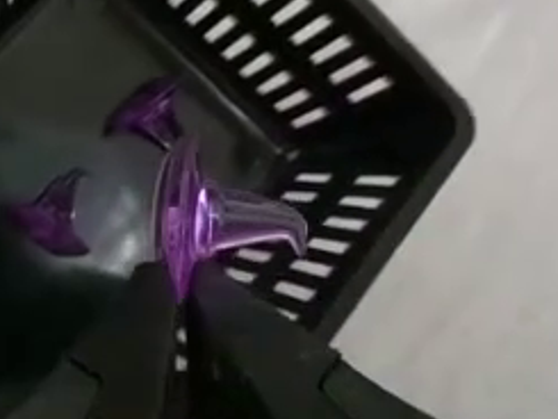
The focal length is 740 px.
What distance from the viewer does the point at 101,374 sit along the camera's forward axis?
7.0 centimetres

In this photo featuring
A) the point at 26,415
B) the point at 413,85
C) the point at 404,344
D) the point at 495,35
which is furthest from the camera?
the point at 495,35

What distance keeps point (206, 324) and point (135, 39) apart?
0.427ft

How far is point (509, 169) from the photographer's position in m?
0.257

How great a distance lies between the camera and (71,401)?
0.064 meters

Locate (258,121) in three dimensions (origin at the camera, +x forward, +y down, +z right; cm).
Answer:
(21.3, -2.5, -0.7)

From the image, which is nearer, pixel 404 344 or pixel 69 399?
pixel 69 399

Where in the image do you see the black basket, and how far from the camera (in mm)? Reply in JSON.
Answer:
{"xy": [62, 185], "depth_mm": 188}

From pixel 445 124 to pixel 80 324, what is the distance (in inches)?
4.02

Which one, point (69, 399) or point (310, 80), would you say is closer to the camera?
point (69, 399)

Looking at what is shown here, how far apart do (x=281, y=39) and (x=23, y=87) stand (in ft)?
0.221

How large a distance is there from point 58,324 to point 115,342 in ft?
0.384

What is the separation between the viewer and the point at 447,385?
0.798ft

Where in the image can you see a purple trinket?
[206,217]

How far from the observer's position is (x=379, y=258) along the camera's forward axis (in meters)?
0.169

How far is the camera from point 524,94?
26.2cm

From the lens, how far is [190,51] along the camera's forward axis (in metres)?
0.204

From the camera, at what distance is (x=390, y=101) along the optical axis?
185 millimetres

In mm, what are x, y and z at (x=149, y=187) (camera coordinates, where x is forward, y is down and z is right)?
(199, -6, -36)
